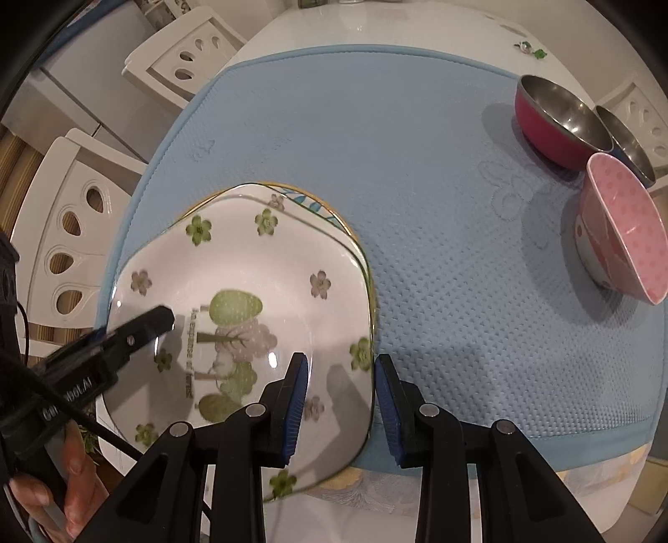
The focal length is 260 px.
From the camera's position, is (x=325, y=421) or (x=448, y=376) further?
(x=448, y=376)

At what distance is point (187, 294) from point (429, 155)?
225 mm

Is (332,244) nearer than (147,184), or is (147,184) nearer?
(332,244)

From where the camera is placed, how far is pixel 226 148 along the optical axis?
0.232 metres

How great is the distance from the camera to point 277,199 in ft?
0.525

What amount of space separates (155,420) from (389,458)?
0.549 ft

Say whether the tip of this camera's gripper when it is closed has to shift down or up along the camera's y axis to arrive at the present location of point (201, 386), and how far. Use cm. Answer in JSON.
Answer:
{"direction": "down", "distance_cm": 2.2}

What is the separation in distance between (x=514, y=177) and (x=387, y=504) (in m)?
0.295

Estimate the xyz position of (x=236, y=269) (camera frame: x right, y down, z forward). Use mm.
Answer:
(-65, -18, 159)

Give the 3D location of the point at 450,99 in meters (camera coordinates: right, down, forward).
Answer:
(0.127, -0.218, 0.201)

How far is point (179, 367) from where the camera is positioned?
145mm

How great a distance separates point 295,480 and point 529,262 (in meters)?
0.221

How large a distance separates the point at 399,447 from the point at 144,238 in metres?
0.307

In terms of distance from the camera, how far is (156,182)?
0.804 feet

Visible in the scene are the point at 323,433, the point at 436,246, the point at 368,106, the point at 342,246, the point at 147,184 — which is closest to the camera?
the point at 323,433

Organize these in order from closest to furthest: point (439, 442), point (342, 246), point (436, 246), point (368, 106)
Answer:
point (439, 442) < point (342, 246) < point (436, 246) < point (368, 106)

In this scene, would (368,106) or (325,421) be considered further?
(368,106)

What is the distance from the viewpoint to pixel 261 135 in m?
0.226

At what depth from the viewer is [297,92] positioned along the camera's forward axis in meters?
0.235

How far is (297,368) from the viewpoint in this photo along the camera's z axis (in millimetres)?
107

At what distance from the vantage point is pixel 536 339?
0.148m

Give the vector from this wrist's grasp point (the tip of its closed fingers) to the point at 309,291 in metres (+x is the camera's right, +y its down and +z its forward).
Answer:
(-0.016, -0.039, 0.015)

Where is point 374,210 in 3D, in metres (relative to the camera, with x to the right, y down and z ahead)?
(0.029, -0.066, 0.188)

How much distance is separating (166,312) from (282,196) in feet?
0.355

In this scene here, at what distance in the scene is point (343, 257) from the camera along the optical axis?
0.459ft

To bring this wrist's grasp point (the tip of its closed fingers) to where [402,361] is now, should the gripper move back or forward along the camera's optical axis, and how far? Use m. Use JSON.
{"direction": "forward", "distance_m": 0.034}

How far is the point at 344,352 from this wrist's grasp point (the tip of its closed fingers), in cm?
0.9
